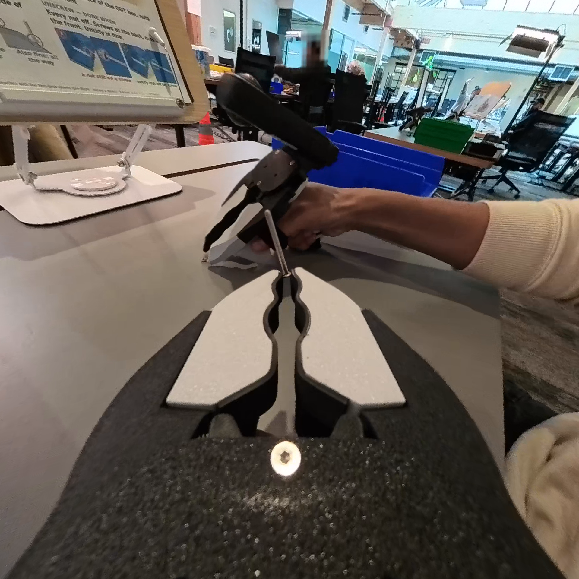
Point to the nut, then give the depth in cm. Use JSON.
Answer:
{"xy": [204, 258], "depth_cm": 29.6}

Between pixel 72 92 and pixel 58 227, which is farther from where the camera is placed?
pixel 58 227

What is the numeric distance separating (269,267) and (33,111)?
0.27 metres

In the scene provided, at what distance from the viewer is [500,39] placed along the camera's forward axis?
15.182ft

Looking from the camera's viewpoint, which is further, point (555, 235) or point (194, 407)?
point (555, 235)

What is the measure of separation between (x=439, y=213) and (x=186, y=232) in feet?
1.04

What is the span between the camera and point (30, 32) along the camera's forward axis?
239 mm

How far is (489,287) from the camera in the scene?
1.100ft

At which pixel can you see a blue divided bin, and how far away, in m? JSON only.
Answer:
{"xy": [376, 170], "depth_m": 0.371}

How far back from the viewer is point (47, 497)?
127 mm

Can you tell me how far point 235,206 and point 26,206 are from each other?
0.959ft

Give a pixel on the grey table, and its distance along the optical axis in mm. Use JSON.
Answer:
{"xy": [94, 297], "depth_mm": 229}

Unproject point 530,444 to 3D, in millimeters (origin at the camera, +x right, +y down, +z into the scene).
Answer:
(294, 189, 296)

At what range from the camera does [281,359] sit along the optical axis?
207mm

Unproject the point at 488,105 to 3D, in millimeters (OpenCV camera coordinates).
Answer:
(1506, -1394, 1840)

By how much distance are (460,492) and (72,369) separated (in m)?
0.23

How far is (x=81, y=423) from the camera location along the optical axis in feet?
0.50

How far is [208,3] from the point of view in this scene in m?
4.72

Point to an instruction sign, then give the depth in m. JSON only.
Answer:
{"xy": [87, 53], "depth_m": 0.273}

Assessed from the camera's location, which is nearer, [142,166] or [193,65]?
[193,65]

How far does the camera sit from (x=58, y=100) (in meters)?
0.24
